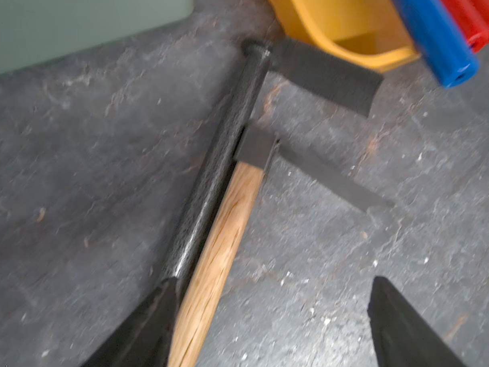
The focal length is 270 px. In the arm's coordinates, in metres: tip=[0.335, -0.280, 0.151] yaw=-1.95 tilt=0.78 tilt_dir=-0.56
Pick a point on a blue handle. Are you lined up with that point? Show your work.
Blue handle: pixel (450, 57)
Going straight down, the gripper lands at: (243, 263)
Offset right in the picture: about 0.134 m
Offset up in the picture: about 0.133 m
Picture right, in the arm's axes = (cos(yaw), sin(yaw)) = (cos(-1.95), sin(-1.95)) = (-0.370, -0.929)
Picture up, in the arm's axes = (-sin(yaw), cos(yaw)) = (0.929, -0.370)
Move = offset right * picture right + offset up * picture up = 0.134 * (-0.370, -0.929) + 0.133 * (0.929, -0.370) = (0.074, -0.174) m
Target = tip + move = (0.335, -0.280) + (0.074, -0.174) = (0.409, -0.454) m
Length of the move = sqrt(0.074^2 + (-0.174)^2) = 0.189 m
Lined up (within 0.02 m)? 0.189 >= 0.02, so no
